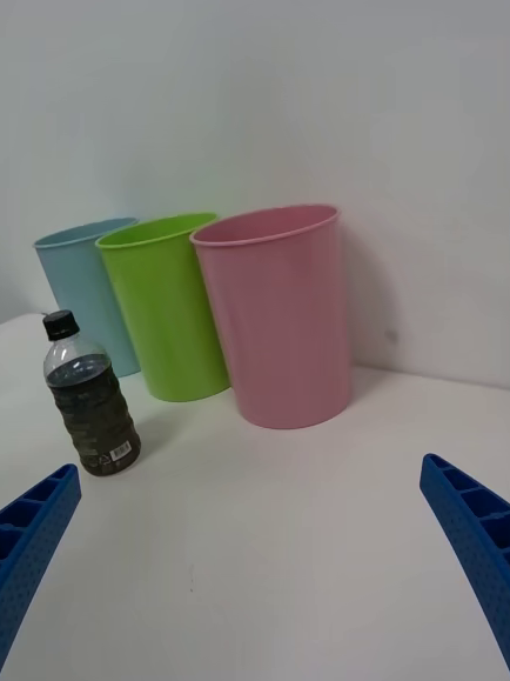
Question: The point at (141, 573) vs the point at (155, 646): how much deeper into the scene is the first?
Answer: Approx. 2.3 inches.

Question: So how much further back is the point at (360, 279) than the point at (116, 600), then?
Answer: Approx. 8.4 inches.

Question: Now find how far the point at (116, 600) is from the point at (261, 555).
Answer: Approx. 4.7 inches.

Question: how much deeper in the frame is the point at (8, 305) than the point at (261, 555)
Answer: Approx. 32.2 inches.

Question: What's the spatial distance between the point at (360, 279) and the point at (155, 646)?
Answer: Approx. 17.1 inches.

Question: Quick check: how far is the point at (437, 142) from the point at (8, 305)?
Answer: Approx. 43.7 inches.

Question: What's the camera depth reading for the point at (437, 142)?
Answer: Approx. 18.1 inches.

